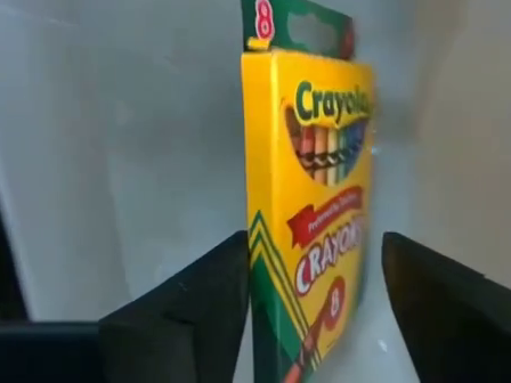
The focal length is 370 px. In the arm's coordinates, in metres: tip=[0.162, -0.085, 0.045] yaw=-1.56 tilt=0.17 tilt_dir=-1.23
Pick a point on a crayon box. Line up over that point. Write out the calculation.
Crayon box: at (308, 189)
Going straight down, the gripper lands at: (318, 245)
Gap right in the image ≈ -0.005 m
Gap up in the image ≈ 0.020 m
Image right, in the arm's axes = (cos(yaw), sin(yaw)) = (cos(-1.56), sin(-1.56)) = (0.011, -1.000)
Image up, in the arm's axes = (-sin(yaw), cos(yaw)) = (1.000, 0.011)
Move = gap right × image right + gap up × image up = -0.005 × (0.011, -1.000) + 0.020 × (1.000, 0.011) = (0.020, 0.005) m
New position = tip + move = (0.162, -0.085) + (0.020, 0.005) = (0.182, -0.080) m
Length of the move = √(0.020² + 0.005²) = 0.021 m
Lined up already (within 0.02 m)? 0.021 ≥ 0.02, so no
